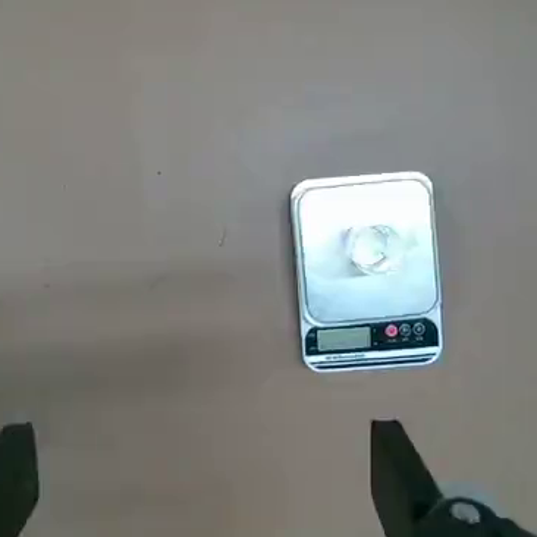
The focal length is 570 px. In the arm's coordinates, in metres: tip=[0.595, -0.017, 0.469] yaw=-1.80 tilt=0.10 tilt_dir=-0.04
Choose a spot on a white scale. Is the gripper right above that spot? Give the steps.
White scale: pixel (363, 229)
Going straight down, the gripper lands at: (241, 268)
Error right in the picture ≈ 0.125 m
Error up in the picture ≈ 0.041 m
Picture right, in the arm's axes = (cos(yaw), sin(yaw)) = (cos(-1.80), sin(-1.80)) = (-0.227, -0.974)
Picture up, in the arm's axes = (-sin(yaw), cos(yaw)) = (0.974, -0.227)
Move = error right * picture right + error up * picture up = 0.125 * (-0.227, -0.974) + 0.041 * (0.974, -0.227) = (0.012, -0.131) m
Target = tip + move = (0.595, -0.017) + (0.012, -0.131) = (0.607, -0.148) m
Distance to move = sqrt(0.012^2 + (-0.131)^2) = 0.132 m
Lined up (within 0.02 m)? 0.132 >= 0.02, so no
